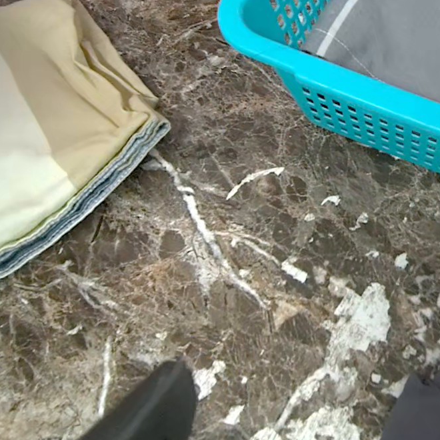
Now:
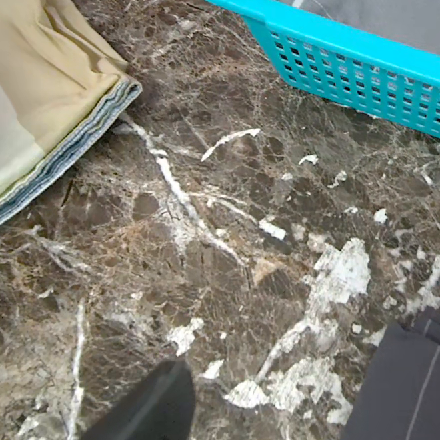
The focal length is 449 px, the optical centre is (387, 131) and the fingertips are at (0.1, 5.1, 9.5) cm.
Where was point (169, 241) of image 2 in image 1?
[194, 280]
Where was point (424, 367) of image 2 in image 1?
out of view
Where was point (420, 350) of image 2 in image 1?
out of view
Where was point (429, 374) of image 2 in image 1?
out of view
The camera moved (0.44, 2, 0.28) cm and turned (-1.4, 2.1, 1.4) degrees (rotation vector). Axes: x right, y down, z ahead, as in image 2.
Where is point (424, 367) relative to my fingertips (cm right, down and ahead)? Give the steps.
Match in image 1: out of view, so can't triangulate
Estimated depth ≈ 22.8 cm
Right of the camera ≈ 1.9 cm
Down from the camera ≈ 11.2 cm
From the fingertips = (right, down, depth) − fingertips = (1.9, 11.2, 22.8) − (0.1, 5.1, 9.5) = (1.8, 6.1, 13.3) cm
Between the fingers? no
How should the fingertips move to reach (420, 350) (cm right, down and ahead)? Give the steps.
Match in image 1: out of view, so can't triangulate
Estimated depth ≈ 23.0 cm
Right of the camera ≈ 1.7 cm
Down from the camera ≈ 10.5 cm
From the fingertips = (right, down, depth) − fingertips = (1.7, 10.5, 23.0) − (0.1, 5.1, 9.5) = (1.6, 5.4, 13.5) cm
Between the fingers? no
